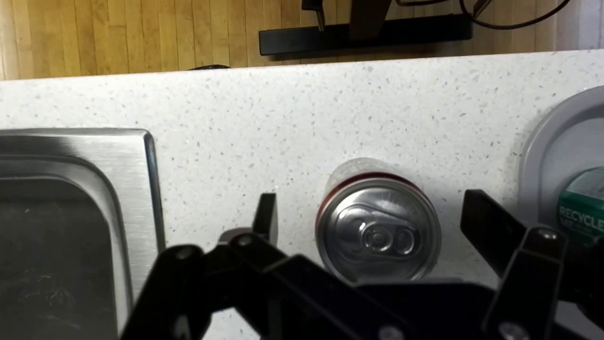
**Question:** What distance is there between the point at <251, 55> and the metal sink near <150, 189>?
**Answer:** 0.940 meters

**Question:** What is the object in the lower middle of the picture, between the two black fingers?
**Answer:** A drink can

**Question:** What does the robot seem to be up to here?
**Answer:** Probably grasping or placing a can

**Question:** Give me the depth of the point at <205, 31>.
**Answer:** 1.135 meters

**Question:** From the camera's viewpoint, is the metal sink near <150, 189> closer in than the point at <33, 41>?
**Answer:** yep

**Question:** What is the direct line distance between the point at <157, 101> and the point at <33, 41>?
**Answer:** 1.348 meters

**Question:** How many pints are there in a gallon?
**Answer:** Eight pints

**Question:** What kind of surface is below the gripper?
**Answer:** It is a white speckled countertop.

